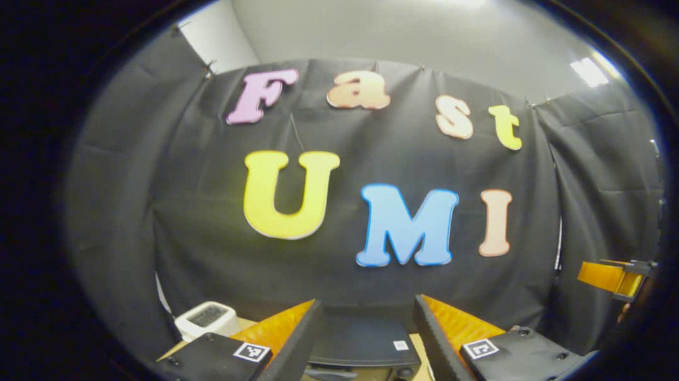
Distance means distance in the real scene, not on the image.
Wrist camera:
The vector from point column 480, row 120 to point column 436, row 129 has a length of 0.23 metres.
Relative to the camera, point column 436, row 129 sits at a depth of 0.65 metres.
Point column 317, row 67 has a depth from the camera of 0.71 metres.
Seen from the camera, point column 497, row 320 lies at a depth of 0.57 metres.
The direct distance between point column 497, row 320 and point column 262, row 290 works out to 1.15 metres.
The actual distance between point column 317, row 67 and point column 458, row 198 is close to 0.82 metres.
